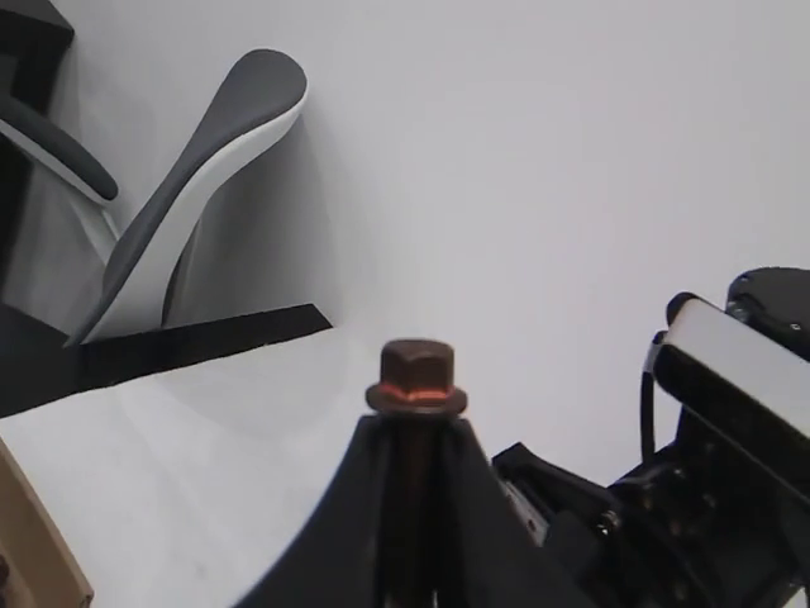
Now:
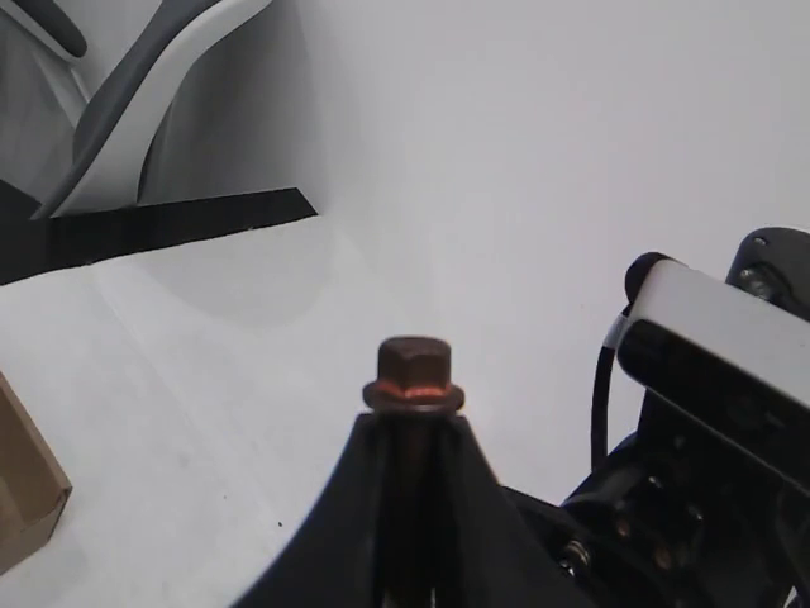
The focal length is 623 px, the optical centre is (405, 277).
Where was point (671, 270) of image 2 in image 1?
moved
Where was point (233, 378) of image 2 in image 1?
[250, 490]
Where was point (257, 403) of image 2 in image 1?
[274, 514]
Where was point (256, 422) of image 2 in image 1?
[273, 534]
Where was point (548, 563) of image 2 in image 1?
on the gripper
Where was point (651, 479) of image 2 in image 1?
moved
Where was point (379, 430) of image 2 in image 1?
on the gripper
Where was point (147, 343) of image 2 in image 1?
[166, 459]
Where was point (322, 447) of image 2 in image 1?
hidden
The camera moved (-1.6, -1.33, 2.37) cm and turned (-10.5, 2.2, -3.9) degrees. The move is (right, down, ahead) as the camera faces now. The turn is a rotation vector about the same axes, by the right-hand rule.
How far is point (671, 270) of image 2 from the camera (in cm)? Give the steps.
In image 1: it moved, so can't triangulate
Depth ≈ 18.8 cm
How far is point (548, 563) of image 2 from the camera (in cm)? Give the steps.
In image 1: it moves with the camera, so can't triangulate
Depth ≈ 7.8 cm
